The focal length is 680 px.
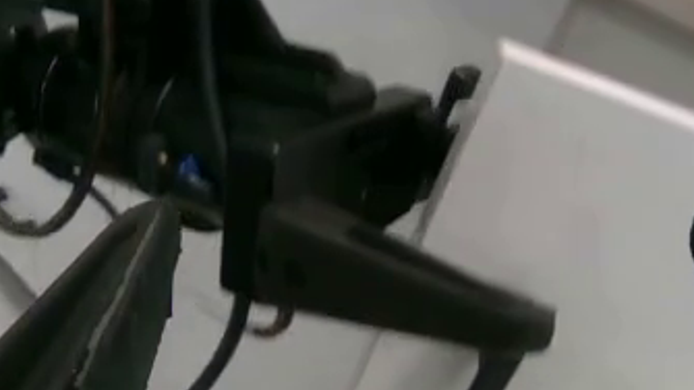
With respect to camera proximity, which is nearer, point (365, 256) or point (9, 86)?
point (365, 256)

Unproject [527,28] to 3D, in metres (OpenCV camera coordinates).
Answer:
(0.112, -0.104, 0.424)

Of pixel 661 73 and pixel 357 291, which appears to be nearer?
pixel 357 291

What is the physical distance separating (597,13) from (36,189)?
73.4 cm

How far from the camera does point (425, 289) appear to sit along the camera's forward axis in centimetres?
15.9

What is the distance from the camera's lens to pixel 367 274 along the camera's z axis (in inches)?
6.41

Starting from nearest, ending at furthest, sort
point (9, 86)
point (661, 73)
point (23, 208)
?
1. point (9, 86)
2. point (661, 73)
3. point (23, 208)

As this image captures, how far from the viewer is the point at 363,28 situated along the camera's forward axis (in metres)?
0.506

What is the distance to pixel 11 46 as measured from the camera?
0.761 ft

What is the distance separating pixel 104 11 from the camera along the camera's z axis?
20.9cm

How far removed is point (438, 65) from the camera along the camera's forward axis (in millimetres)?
473

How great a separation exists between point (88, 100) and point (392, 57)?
0.302 meters

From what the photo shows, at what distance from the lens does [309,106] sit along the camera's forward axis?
0.215m

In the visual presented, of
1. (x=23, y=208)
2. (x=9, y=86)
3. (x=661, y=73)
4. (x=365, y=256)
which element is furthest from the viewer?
(x=23, y=208)

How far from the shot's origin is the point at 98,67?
22.0 centimetres

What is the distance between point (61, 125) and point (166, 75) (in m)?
0.043

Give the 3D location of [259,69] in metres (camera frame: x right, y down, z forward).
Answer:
(-0.027, -0.039, 0.216)

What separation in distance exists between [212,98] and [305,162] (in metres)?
0.036

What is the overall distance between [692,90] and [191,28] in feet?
0.931

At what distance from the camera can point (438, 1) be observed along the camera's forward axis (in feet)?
1.513

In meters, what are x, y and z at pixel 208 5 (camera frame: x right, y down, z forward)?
(-0.041, -0.056, 0.208)

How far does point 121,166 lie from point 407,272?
0.112m
